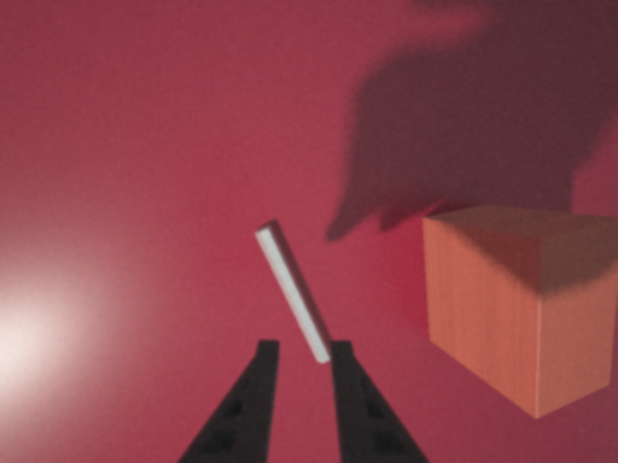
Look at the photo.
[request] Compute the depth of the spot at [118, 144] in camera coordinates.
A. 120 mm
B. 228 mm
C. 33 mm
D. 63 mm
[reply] A
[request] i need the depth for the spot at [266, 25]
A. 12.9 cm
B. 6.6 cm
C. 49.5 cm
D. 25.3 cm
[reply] A
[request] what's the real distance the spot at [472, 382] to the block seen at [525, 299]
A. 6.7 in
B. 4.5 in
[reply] B
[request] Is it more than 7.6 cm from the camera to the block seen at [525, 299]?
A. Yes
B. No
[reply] A
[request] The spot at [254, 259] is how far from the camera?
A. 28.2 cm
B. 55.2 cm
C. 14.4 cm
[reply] C
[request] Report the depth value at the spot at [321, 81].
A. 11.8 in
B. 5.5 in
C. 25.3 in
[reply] B
